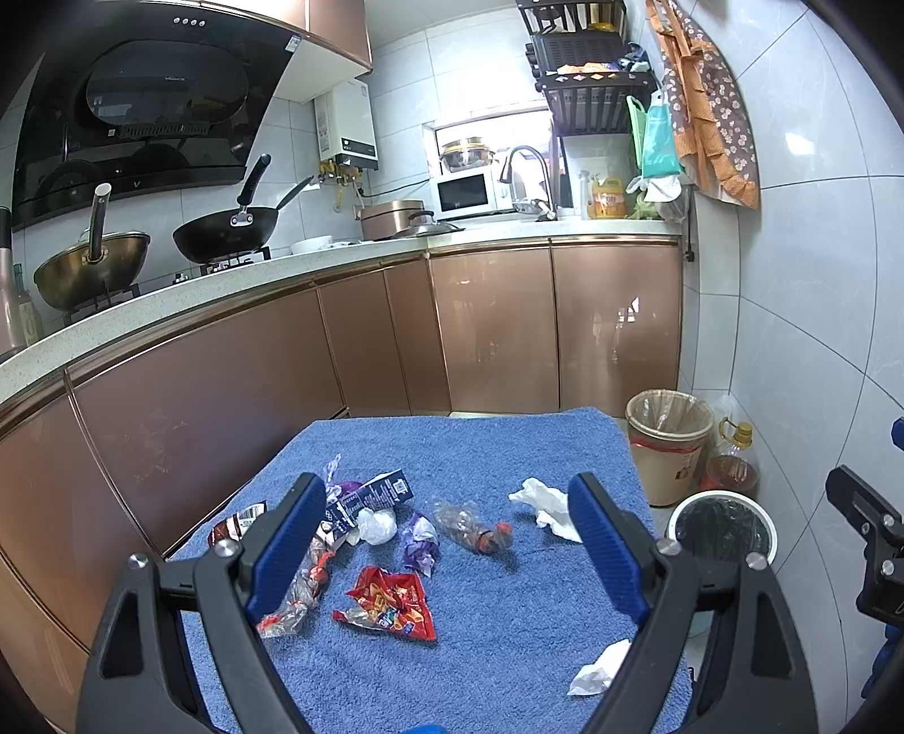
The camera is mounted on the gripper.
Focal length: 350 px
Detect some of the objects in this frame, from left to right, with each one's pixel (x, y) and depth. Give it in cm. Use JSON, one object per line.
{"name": "black frying pan", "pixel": [221, 236], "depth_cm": 66.6}
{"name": "clear plastic wrapper", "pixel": [308, 582], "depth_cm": 28.9}
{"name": "white crumpled tissue", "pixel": [373, 528], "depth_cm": 32.0}
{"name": "red snack wrapper", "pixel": [395, 603], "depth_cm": 24.3}
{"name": "purple plastic wrapper", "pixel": [419, 537], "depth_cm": 33.0}
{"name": "clear plastic wrapper", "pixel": [462, 523], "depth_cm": 35.1}
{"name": "white microwave", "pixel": [478, 191], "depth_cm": 152.9}
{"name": "white crumpled tissue", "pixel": [550, 504], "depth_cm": 34.0}
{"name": "plastic oil bottle", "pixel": [608, 193], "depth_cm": 128.0}
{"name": "beige trash bin", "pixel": [668, 430], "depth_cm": 91.7}

